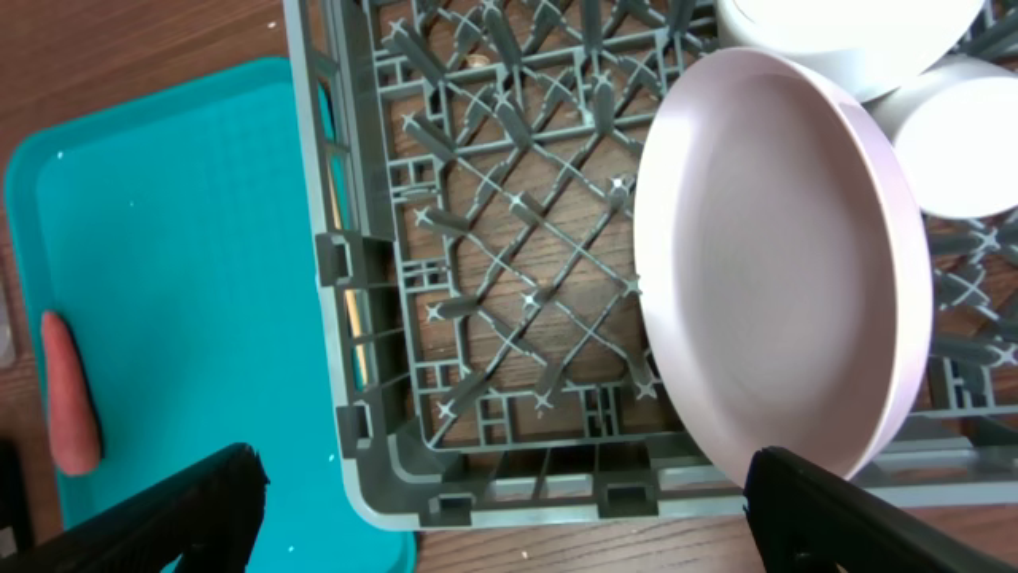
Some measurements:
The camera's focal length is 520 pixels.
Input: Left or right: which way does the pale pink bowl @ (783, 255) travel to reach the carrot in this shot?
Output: left
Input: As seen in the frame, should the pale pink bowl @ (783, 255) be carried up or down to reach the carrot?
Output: down
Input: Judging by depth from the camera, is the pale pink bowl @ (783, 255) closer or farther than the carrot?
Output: closer
